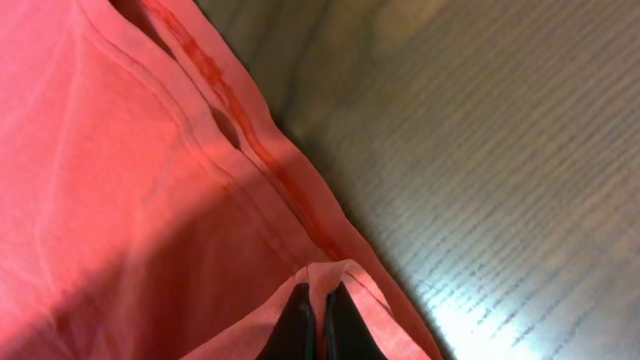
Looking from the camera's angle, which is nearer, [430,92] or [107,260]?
[430,92]

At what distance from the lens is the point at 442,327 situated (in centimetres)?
16.9

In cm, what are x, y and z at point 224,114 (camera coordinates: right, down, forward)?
(-4.5, -3.1, 16.6)

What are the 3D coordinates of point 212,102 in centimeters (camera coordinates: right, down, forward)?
(-5.1, -3.7, 16.6)

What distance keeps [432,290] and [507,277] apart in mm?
34

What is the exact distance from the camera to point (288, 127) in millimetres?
164

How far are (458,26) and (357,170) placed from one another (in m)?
0.075

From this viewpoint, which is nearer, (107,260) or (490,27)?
(490,27)

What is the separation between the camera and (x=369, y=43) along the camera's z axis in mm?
154

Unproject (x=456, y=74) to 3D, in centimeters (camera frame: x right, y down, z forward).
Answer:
(5.9, -4.6, 15.1)

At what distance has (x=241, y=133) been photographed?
16.6cm

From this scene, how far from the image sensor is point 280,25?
15.7 cm

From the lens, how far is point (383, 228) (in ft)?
0.543

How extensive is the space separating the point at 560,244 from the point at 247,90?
0.520 feet

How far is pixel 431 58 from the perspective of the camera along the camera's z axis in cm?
15.1

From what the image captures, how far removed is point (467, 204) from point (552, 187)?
0.120ft

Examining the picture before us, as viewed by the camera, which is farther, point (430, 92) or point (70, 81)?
point (70, 81)

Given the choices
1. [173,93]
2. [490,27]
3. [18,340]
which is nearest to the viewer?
[490,27]

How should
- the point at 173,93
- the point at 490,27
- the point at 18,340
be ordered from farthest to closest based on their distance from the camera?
the point at 18,340, the point at 173,93, the point at 490,27

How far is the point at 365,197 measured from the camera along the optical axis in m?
0.164

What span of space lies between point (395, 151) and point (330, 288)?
89 millimetres

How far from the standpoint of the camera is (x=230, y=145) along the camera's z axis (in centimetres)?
16.8

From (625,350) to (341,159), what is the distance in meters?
0.157
